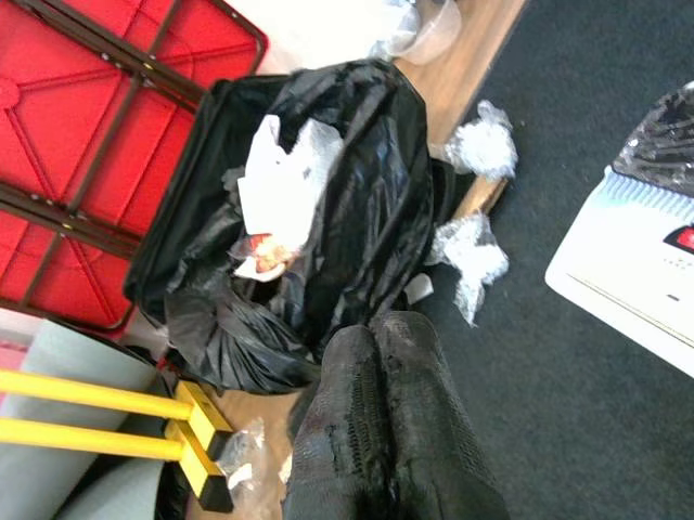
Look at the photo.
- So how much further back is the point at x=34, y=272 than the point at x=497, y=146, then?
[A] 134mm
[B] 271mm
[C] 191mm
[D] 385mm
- [D]
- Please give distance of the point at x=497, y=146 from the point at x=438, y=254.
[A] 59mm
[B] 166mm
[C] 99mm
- [B]
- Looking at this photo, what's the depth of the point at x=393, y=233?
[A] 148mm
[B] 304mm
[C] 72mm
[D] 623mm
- [D]
